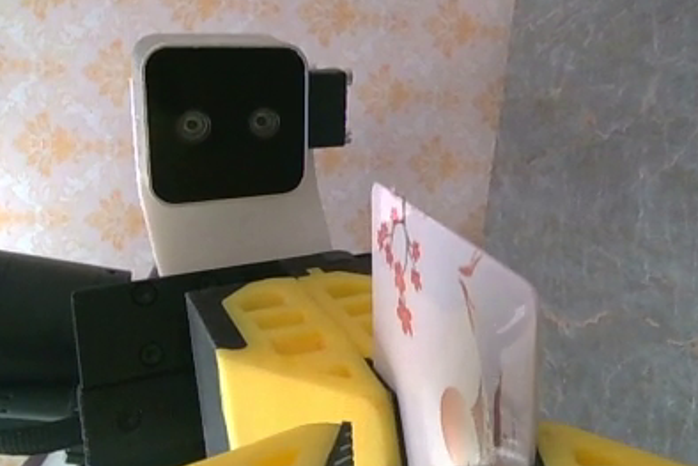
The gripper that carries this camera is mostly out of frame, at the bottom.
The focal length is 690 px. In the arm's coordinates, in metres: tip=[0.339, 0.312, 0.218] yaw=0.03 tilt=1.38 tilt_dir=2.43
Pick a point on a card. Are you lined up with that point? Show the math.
Card: pixel (452, 360)
Spot straight below the gripper: right of the image
Error right in the image: about 0.002 m
Error up in the image: about 0.012 m
Image right, in the arm's axes = (cos(yaw), sin(yaw)) = (cos(0.03), sin(0.03)) = (1.000, 0.030)
Image up, in the arm's axes = (-sin(yaw), cos(yaw)) = (-0.030, 1.000)
Move = error right * image right + error up * image up = 0.002 * (1.000, 0.030) + 0.012 * (-0.030, 1.000) = (0.002, 0.012) m
New position = tip + move = (0.339, 0.312) + (0.002, 0.012) = (0.341, 0.324) m
Distance to move = sqrt(0.002^2 + 0.012^2) = 0.012 m
Lined up (within 0.02 m)? 0.012 < 0.02, so yes
